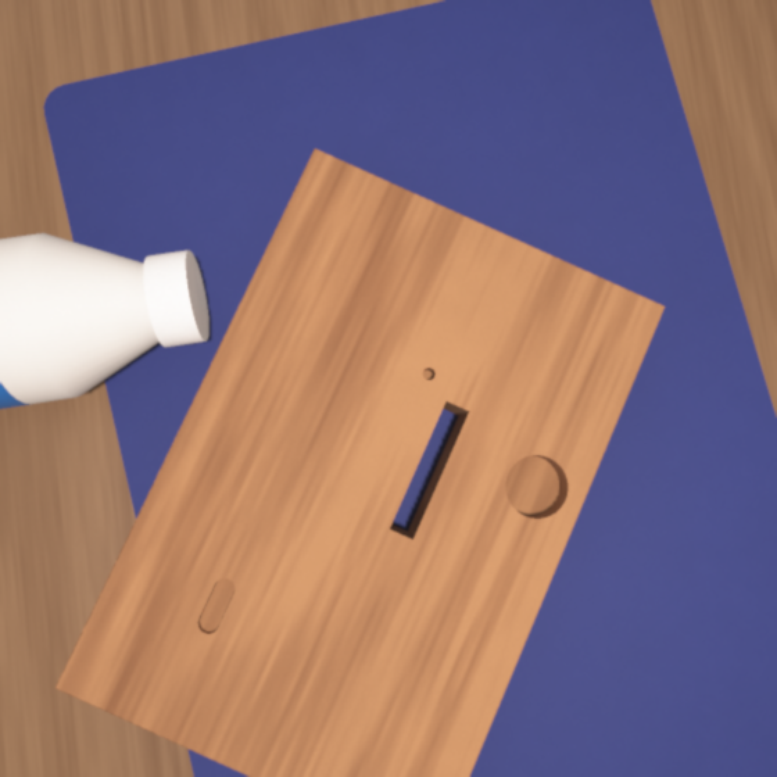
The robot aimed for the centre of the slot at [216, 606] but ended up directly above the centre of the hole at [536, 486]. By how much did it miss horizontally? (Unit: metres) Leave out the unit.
0.110
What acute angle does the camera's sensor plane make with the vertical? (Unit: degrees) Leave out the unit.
84
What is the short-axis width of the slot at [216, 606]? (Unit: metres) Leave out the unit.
0.007
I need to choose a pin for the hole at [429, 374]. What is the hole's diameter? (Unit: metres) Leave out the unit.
0.004
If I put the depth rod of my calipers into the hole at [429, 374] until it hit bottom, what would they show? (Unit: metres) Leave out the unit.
0.008
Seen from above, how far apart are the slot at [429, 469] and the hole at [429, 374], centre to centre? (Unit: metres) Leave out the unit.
0.031
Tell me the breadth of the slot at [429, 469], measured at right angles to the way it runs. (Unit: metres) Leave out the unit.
0.008
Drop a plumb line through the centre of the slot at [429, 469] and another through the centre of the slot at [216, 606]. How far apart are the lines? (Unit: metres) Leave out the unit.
0.080
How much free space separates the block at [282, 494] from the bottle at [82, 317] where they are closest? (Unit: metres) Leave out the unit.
0.005
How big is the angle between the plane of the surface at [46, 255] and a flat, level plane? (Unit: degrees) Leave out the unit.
43
